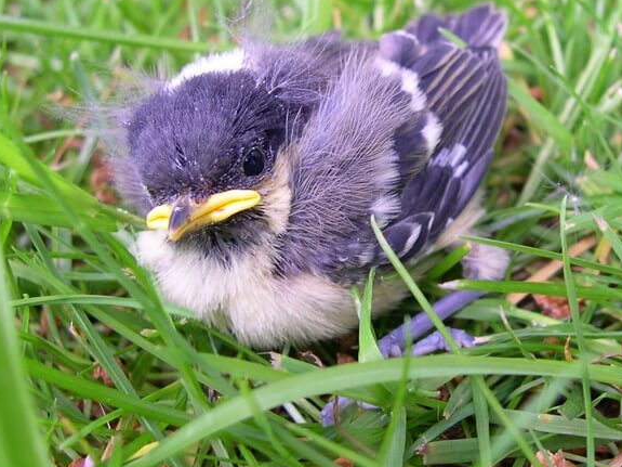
distance point (385,326) to the fledgling bird seen at (316,174) (mm) = 26
viewer distance to the fledgling bird seen at (316,174) (mm) = 149
point (514,174) z distance from camera (mm) = 182
sensor-to-point (330,107) distance (mm) = 153
viewer distance to point (385,326) (mm) = 159
camera depth of point (292,174) (mm) = 149
Euclidean distance point (330,107) to point (514,174) (mm) = 41
